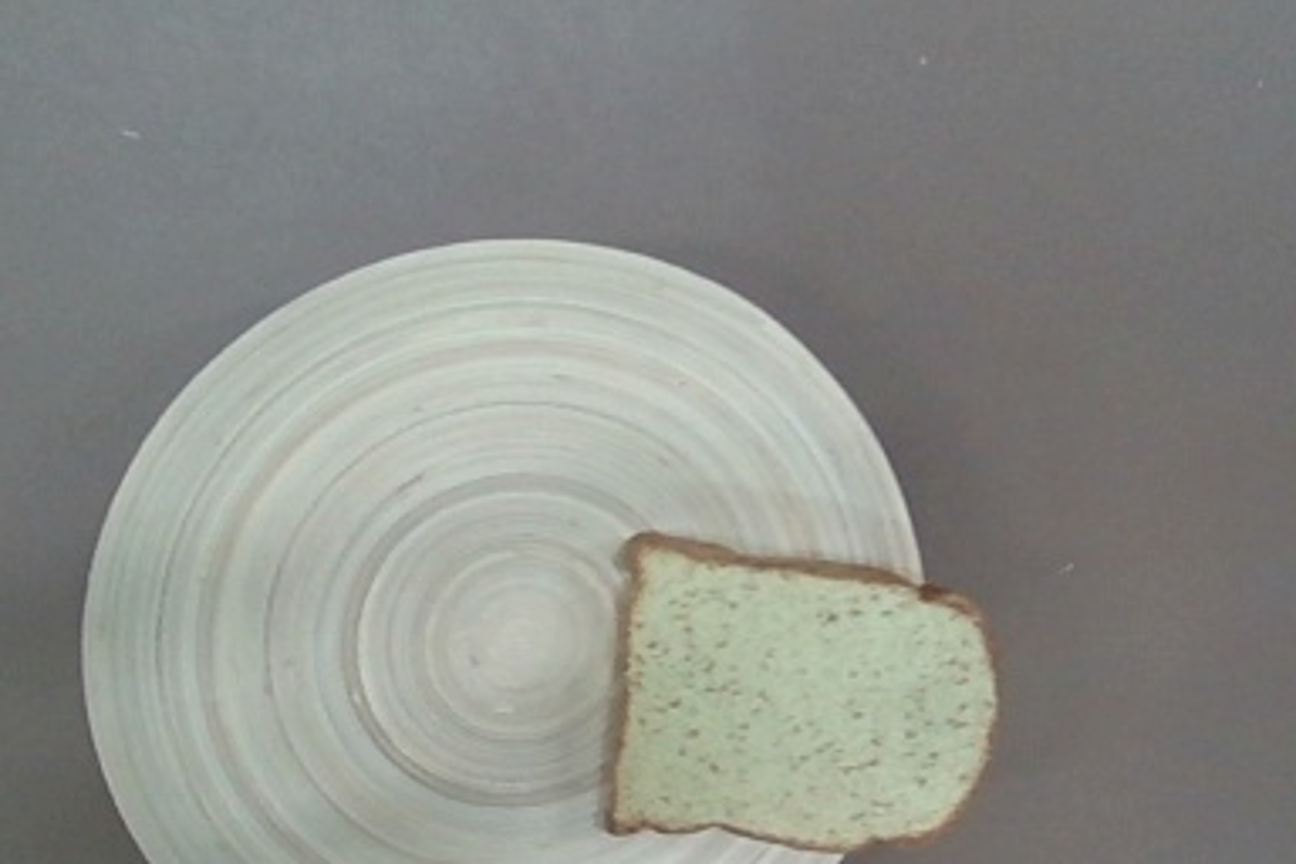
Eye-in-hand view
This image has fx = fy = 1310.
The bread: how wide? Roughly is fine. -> 0.14 m
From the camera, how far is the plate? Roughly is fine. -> 0.48 m
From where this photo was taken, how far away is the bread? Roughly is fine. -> 0.49 m
